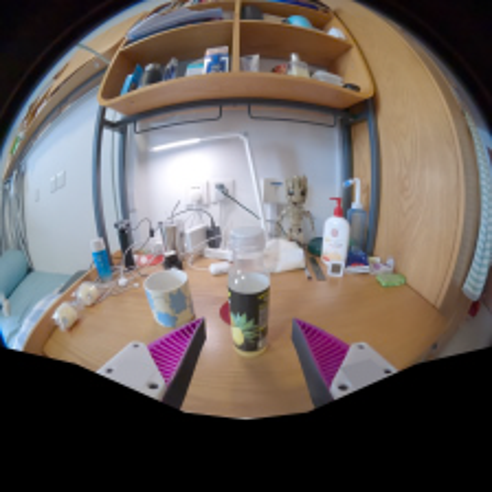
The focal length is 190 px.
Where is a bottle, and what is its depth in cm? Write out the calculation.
Pixel: (249, 282)
Edge pixels: (229, 291), (269, 291)
Size in pixels = 269 - 229 = 40 px
Physical size ≈ 4.4 cm
Depth = focal length * physical size / size in pixels = 190 * 4.4 / 40 = 20.9 cm
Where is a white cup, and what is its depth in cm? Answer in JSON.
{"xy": [168, 295], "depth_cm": 27.9}
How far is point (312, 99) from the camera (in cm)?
42.7
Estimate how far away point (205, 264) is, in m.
0.567
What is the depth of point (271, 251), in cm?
50.2
